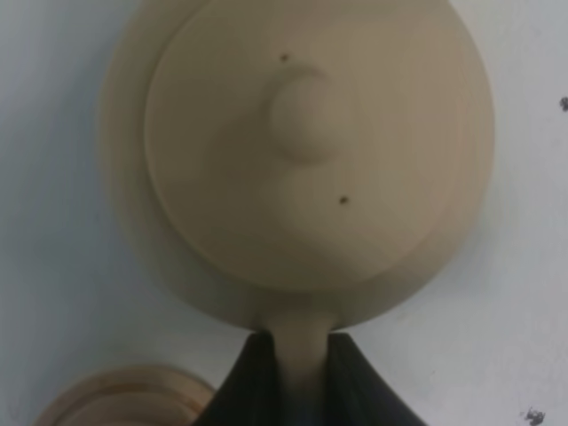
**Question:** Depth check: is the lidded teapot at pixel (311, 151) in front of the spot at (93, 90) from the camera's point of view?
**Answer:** Yes.

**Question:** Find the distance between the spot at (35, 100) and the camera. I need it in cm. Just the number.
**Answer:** 17.0

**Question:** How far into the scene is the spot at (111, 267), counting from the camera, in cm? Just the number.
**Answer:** 16.9

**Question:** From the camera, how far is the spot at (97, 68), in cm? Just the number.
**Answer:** 17.0

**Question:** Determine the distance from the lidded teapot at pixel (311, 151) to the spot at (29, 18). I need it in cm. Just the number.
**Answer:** 10.9

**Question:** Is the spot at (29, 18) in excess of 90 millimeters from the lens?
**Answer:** Yes.

